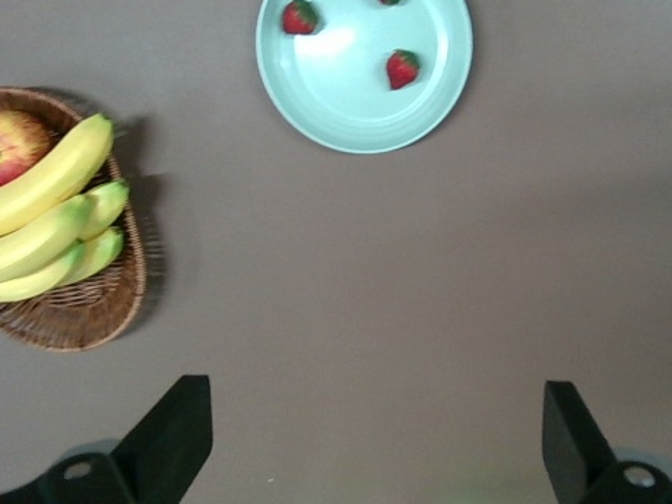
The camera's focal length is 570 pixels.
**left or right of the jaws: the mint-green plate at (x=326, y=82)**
left

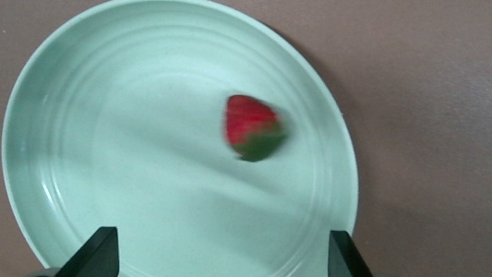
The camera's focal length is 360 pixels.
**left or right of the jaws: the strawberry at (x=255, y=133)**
right

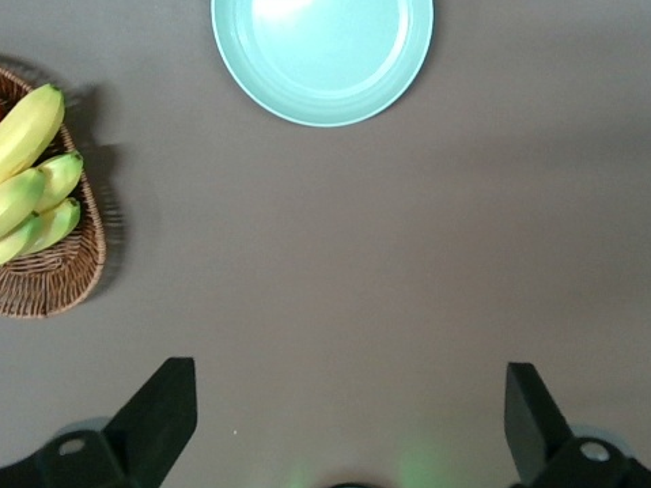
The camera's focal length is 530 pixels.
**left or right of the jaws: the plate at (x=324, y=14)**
left

